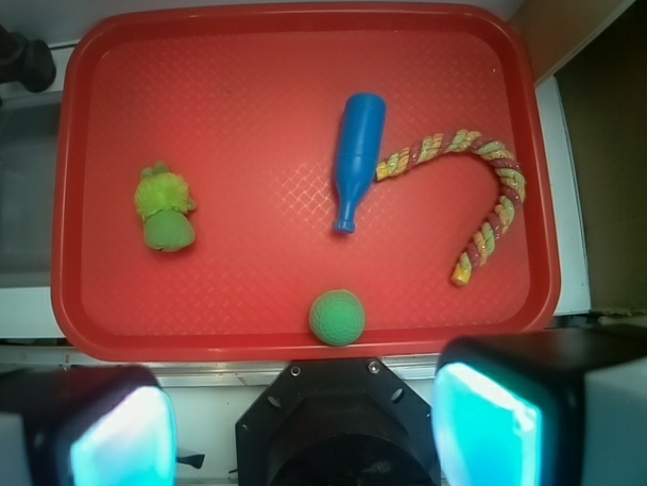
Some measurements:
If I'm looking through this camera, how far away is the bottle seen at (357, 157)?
0.269 m.

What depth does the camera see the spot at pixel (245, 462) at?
0.248 m.

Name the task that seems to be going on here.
Picking objects from a tray

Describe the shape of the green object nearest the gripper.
Round, like a ball

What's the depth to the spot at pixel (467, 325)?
0.289 m.

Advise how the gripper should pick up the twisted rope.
Pinch across its thickness

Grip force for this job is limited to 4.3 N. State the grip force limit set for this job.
The grip force limit is 4.3 N.

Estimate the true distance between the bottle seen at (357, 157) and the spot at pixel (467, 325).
0.163 m.

